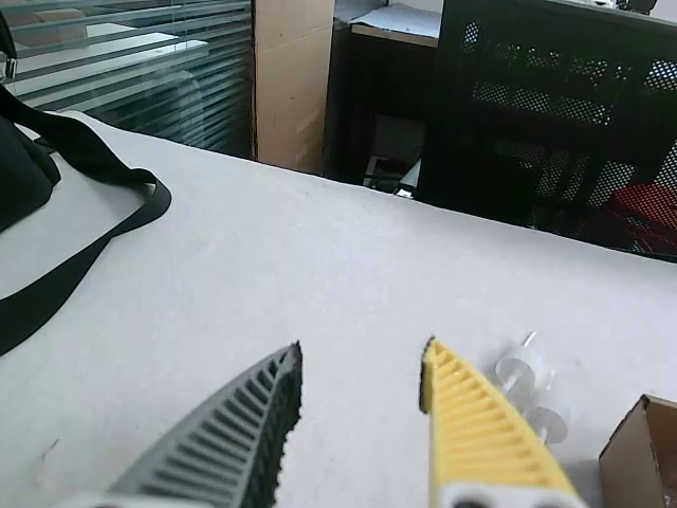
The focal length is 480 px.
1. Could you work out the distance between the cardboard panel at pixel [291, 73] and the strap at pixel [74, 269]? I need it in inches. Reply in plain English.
The estimated distance from the strap at pixel [74, 269] to the cardboard panel at pixel [291, 73] is 34.5 in.
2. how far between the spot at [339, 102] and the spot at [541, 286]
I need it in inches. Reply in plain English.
From the spot at [339, 102] to the spot at [541, 286] it is 50.4 in.
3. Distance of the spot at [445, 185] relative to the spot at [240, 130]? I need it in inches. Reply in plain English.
Taking depth into account, the spot at [240, 130] and the spot at [445, 185] are 21.6 in apart.
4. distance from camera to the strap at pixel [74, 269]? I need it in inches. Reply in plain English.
Measured from the camera, the strap at pixel [74, 269] is 12.8 in away.
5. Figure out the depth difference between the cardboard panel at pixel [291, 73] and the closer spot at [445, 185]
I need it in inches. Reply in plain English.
The additional distance from the camera to the cardboard panel at pixel [291, 73], beyond the spot at [445, 185], is 17.3 in.
